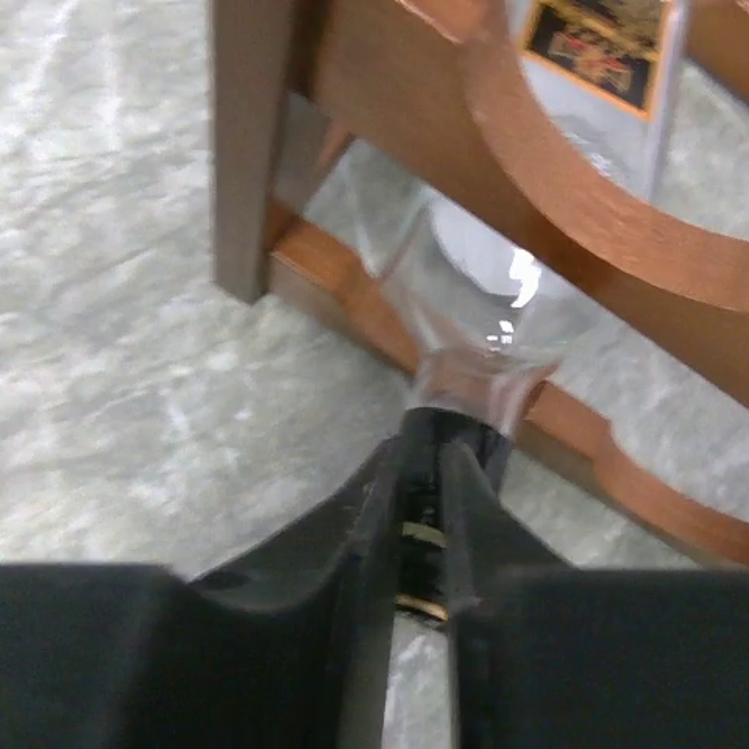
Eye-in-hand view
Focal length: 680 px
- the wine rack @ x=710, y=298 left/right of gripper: Right
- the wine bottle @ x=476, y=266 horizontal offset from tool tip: Right by 1.3 cm
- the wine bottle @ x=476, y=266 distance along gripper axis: 4.9 cm
